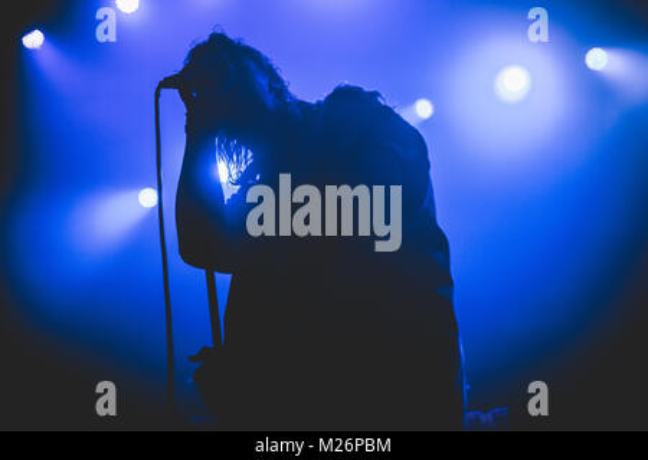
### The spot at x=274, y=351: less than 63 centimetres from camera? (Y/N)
N

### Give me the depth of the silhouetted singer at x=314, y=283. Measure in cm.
150 centimetres

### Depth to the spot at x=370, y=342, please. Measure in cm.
147 centimetres

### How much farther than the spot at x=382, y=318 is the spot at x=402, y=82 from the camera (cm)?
52 centimetres

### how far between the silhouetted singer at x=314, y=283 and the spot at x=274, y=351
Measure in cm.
19 centimetres

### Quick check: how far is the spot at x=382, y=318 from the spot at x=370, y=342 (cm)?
6 centimetres

